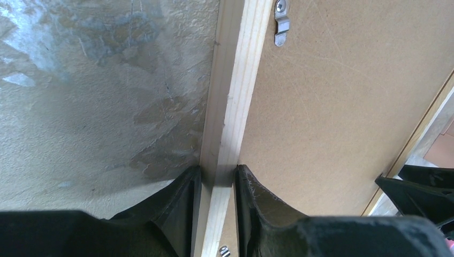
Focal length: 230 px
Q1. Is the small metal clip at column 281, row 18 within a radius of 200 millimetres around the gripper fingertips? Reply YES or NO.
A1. YES

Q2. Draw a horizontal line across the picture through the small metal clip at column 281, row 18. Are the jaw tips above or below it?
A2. below

